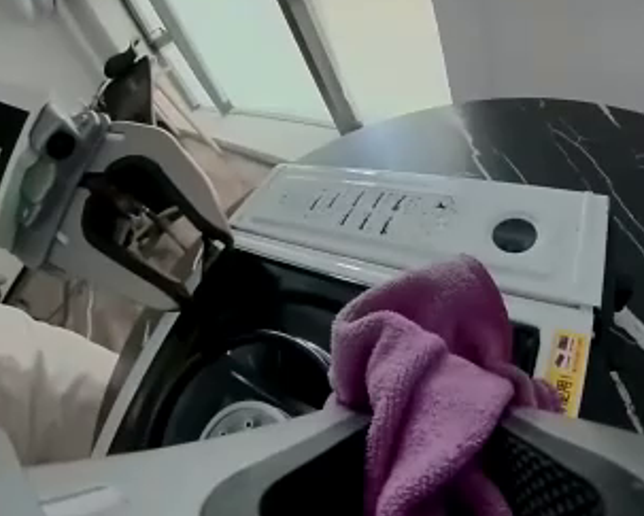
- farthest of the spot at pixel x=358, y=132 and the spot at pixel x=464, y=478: The spot at pixel x=358, y=132.
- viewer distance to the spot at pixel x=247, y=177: 2.137 m.
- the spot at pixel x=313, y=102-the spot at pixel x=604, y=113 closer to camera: The spot at pixel x=604, y=113.
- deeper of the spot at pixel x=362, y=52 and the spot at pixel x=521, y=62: The spot at pixel x=362, y=52.
